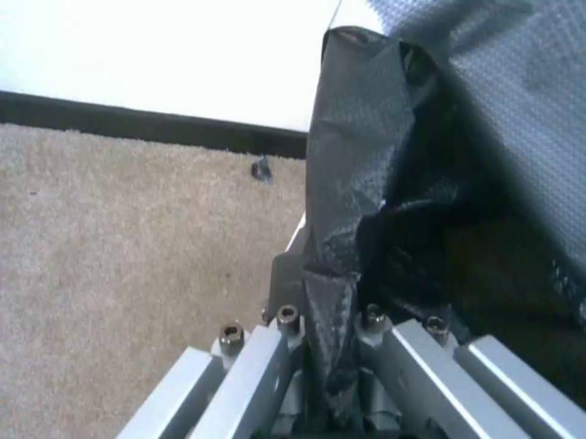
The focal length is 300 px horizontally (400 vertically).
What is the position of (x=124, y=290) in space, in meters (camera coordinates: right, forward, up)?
(-0.254, 0.452, -0.078)

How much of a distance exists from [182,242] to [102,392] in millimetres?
193

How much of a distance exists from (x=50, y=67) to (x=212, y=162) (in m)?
0.26

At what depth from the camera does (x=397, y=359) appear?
0.210ft

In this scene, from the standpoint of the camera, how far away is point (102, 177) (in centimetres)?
51.5

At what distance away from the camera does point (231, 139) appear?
571 mm

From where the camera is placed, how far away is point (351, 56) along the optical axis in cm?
8.6

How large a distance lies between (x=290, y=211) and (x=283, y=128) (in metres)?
0.12

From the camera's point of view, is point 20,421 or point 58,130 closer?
point 20,421

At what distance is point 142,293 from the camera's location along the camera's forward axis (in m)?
0.46

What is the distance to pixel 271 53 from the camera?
0.46 m

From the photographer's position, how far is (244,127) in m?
0.56

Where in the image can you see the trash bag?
(360, 183)

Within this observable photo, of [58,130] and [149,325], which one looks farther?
[58,130]

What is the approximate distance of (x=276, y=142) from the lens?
1.922 feet

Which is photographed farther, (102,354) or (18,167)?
(18,167)

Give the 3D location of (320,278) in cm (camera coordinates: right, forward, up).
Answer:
(0.7, 7.4, -1.0)

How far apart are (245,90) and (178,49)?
113 mm
